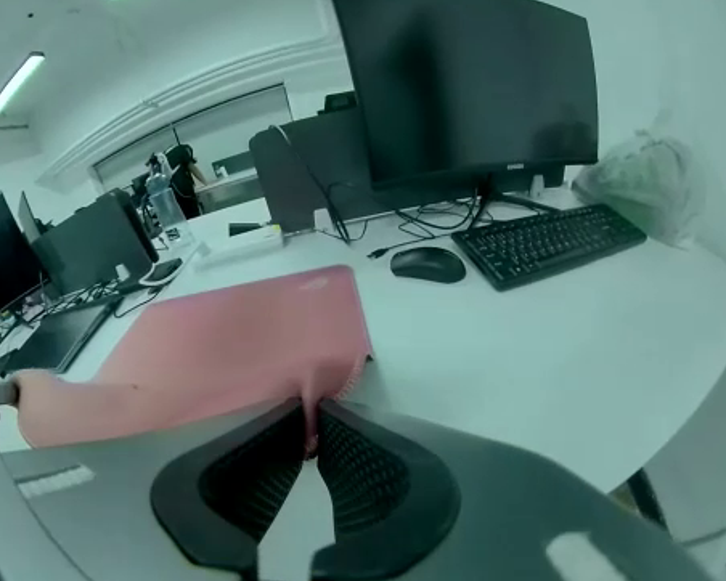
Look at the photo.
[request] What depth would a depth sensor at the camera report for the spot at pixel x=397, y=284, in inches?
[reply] 14.0 in.
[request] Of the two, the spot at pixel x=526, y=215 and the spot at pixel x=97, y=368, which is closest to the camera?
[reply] The spot at pixel x=97, y=368.
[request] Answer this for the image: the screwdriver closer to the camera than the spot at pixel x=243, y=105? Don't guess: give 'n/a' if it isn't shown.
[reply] n/a
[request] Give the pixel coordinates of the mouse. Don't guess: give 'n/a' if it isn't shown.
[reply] x=426, y=265
